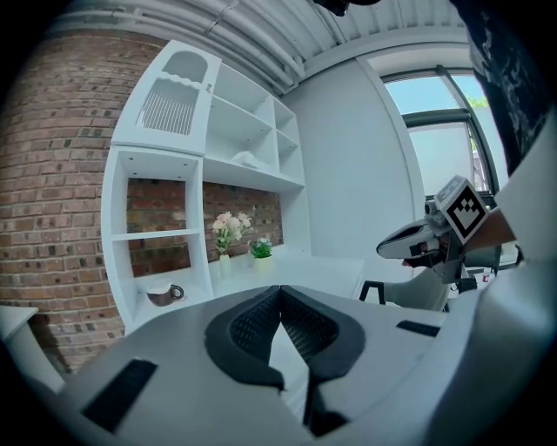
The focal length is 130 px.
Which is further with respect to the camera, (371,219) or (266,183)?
(371,219)

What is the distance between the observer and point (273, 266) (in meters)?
0.749

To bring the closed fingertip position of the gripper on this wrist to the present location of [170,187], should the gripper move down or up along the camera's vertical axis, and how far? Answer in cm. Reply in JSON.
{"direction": "up", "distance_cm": 23.0}

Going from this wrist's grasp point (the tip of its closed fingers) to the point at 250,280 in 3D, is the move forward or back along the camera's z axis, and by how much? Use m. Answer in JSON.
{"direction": "forward", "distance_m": 0.450}

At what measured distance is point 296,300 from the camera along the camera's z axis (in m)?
0.084

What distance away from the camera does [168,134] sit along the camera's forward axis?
0.937 feet

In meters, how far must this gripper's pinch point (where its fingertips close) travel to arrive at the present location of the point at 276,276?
0.526

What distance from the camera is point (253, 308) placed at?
0.074 metres

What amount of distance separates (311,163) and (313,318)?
125.2 cm

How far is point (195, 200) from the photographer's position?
15.74 inches

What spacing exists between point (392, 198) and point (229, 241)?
1.097 metres

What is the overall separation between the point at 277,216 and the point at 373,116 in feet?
3.982

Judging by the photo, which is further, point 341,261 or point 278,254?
point 278,254

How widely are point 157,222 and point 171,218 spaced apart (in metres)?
0.071

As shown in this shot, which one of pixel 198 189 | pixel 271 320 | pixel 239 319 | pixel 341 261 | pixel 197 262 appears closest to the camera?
pixel 239 319

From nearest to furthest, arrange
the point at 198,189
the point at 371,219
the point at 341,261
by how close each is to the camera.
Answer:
the point at 198,189 < the point at 341,261 < the point at 371,219

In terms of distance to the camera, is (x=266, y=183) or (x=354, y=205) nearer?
(x=266, y=183)

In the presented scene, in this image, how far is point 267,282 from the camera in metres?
0.538

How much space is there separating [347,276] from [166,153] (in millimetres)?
806

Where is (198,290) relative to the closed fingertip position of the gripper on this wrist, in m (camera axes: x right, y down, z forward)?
(-0.315, 0.206, 0.317)

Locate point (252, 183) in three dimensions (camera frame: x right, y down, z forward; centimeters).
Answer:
(-15.4, -23.4, 75.1)

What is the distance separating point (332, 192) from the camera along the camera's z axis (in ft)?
3.392

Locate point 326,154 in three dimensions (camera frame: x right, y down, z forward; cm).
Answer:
(41.8, -59.8, 103.9)

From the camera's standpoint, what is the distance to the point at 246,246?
2.893ft

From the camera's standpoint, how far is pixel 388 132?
72.7 centimetres

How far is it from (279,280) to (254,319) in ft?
1.669

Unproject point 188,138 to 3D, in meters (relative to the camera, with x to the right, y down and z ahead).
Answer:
(-0.294, -0.273, 0.335)
